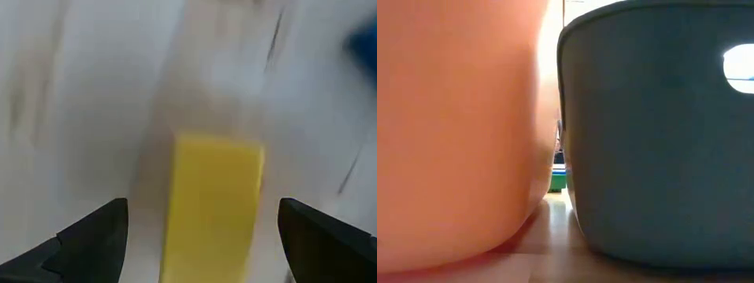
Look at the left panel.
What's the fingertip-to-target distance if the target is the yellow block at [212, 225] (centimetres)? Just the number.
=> 1.2
